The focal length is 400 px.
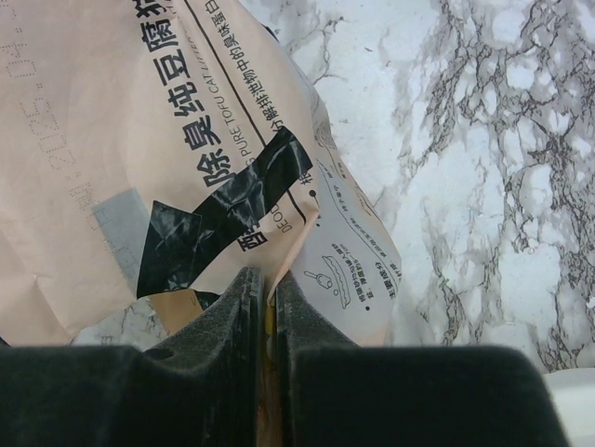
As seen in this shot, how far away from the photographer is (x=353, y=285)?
0.559 ft

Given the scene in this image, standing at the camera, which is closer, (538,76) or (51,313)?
(51,313)

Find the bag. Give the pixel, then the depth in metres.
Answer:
(73, 140), 0.126 metres

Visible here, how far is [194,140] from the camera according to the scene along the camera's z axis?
0.136 metres

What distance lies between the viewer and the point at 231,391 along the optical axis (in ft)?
0.242

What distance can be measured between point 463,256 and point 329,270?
15.6cm

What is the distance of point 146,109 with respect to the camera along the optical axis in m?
0.135

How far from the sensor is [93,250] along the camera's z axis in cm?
12.9

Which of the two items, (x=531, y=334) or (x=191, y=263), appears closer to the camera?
(x=191, y=263)

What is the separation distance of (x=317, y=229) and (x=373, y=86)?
0.620 feet

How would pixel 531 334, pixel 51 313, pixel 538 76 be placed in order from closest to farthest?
1. pixel 51 313
2. pixel 531 334
3. pixel 538 76

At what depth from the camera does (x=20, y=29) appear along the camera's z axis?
0.119 meters

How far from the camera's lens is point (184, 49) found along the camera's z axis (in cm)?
13.8

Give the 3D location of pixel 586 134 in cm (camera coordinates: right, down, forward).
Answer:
(21.2, -6.5, 30.1)

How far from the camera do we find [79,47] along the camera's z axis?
0.416 ft

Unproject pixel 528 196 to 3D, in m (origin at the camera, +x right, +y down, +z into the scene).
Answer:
(0.165, -0.019, 0.292)

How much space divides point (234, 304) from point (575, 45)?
0.353 m

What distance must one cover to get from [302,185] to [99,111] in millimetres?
71
